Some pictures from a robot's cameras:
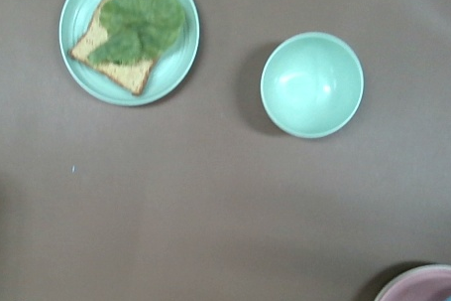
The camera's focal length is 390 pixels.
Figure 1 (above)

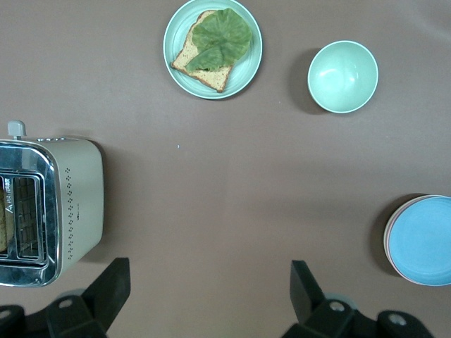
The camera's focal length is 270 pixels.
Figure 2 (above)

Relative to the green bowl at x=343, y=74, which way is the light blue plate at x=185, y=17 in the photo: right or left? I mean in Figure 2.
left
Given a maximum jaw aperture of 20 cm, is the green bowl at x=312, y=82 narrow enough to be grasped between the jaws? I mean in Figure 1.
yes
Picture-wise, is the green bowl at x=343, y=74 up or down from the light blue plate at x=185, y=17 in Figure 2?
down
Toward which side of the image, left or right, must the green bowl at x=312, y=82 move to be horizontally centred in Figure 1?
left
